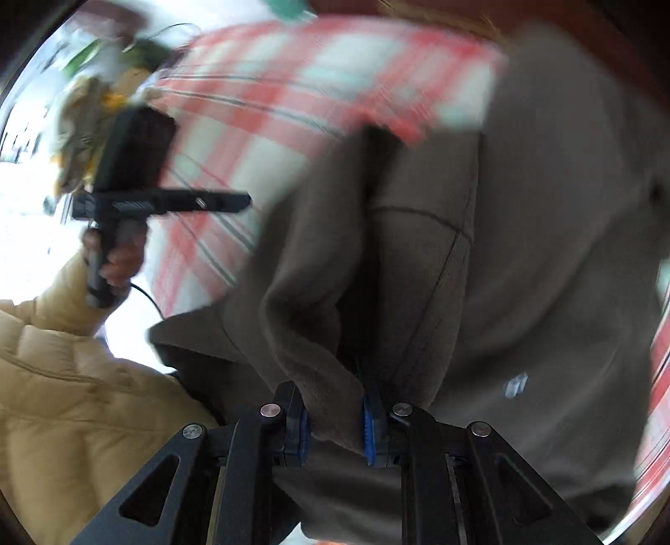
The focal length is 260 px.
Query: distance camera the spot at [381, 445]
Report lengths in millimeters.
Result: The camera is 68 mm from the spot at [381, 445].
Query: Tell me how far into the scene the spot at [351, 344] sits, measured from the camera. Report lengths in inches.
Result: It's about 5.7 in away.
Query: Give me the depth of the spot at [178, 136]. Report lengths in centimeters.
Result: Somewhere near 33.3 cm.
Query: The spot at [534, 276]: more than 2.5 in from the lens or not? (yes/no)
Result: Yes.
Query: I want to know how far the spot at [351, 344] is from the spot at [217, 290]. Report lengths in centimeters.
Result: Straight line: 19.6 cm.
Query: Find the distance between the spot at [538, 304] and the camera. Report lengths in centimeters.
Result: Approximately 13.6 cm.
